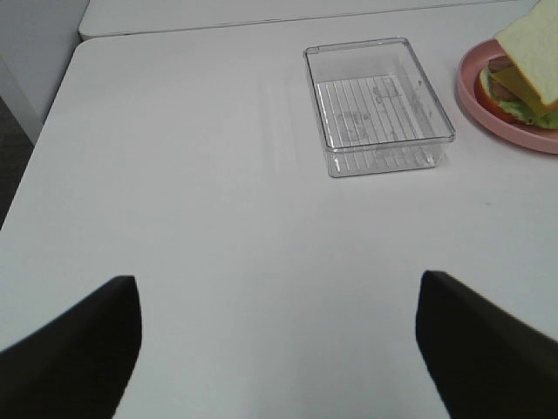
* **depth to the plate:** 49 cm
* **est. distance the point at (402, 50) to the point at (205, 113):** 26 cm
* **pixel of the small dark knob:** Not found
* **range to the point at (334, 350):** 35 cm
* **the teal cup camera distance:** No teal cup in this image
